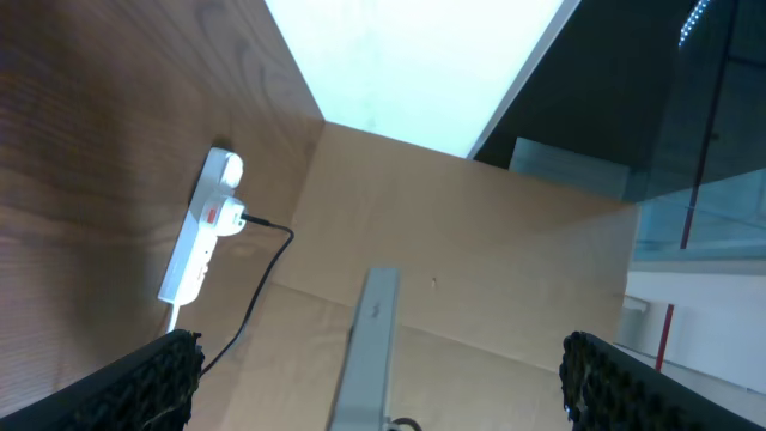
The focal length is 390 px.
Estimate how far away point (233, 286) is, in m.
0.712
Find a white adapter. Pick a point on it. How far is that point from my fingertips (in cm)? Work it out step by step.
Where the fingertips would meet: at (381, 353), depth ≈ 9.5 cm
White adapter: at (213, 220), depth ≈ 47.8 cm
Ahead = object depth - fingertip depth = 47.8 - 9.5 = 38.3 cm
Right of the fingertips ≈ -21.1 cm
Down from the fingertips ≈ -2.8 cm
Total distance = sqrt(ahead^2 + right^2 + down^2) = sqrt(38.3^2 + (-21.1)^2 + (-2.8)^2) = 43.8 cm
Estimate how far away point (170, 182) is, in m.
0.446
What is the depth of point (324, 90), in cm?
78.4
